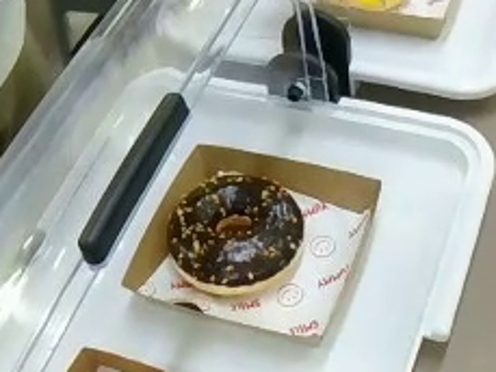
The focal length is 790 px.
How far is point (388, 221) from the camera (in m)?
0.544
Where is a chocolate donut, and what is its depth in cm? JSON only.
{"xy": [237, 230], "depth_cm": 52.6}
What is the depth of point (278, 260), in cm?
51.4
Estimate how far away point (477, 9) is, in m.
0.654
